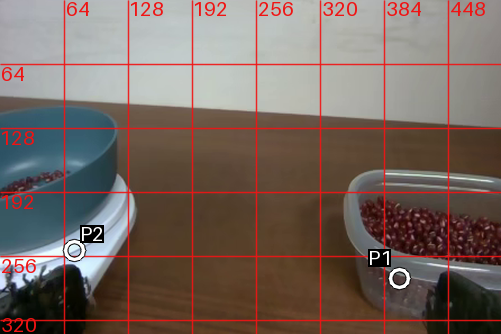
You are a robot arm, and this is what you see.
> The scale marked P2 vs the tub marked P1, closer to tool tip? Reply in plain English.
The answer is the tub.
